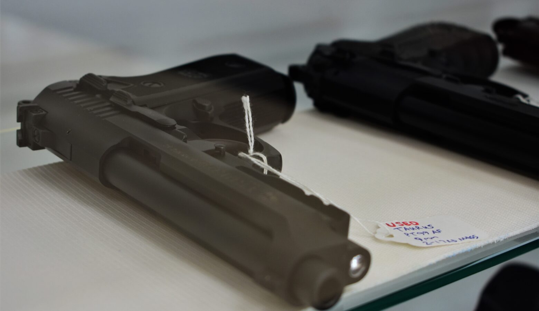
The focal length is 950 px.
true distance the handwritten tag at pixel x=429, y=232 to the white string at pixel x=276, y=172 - 3 inches
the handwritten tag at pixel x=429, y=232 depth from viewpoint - 18 inches
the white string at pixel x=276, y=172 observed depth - 17 inches
